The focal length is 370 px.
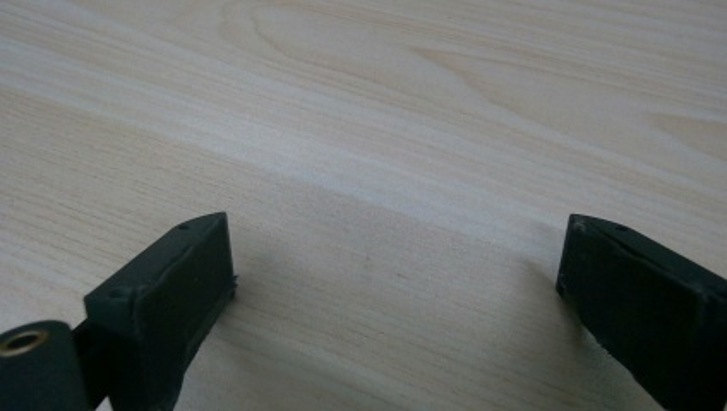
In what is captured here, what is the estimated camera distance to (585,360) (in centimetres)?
9.2

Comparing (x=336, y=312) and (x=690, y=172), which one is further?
(x=690, y=172)

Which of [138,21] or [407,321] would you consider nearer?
[407,321]

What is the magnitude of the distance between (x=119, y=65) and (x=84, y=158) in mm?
42

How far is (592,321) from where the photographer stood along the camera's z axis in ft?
0.255

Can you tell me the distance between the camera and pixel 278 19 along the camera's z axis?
15.3 centimetres

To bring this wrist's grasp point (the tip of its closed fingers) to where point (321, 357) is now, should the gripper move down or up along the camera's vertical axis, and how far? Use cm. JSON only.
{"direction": "down", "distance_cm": 3.1}

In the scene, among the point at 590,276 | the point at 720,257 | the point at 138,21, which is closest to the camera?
the point at 590,276

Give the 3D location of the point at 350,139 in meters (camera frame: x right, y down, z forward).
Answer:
(-0.004, -0.022, 0.124)

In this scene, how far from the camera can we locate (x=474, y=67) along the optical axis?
5.48 inches

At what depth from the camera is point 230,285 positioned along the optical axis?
9.4cm

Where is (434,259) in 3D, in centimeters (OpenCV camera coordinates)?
(2.0, 1.5, 10.5)

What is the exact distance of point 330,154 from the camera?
121mm

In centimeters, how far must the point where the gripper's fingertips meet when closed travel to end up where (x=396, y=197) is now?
0.9

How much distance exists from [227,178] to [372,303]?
6.0 cm

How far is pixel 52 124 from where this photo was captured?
0.416 feet

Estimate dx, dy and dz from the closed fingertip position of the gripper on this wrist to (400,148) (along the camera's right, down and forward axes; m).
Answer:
(0.003, -0.025, 0.010)

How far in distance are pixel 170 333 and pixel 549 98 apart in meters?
0.135

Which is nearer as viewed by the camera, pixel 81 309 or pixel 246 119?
pixel 81 309

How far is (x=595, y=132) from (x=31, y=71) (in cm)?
20.5

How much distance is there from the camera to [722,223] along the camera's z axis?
4.32 inches

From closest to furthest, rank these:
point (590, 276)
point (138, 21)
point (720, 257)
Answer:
point (590, 276) → point (720, 257) → point (138, 21)

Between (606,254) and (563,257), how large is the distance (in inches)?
0.54

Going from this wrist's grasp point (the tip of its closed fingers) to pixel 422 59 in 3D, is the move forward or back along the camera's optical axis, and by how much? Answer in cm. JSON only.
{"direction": "forward", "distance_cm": 2.9}

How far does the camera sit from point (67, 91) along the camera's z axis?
5.27 inches

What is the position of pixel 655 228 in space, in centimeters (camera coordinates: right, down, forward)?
(8.6, 0.7, 10.9)

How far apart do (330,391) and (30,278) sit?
0.088 meters
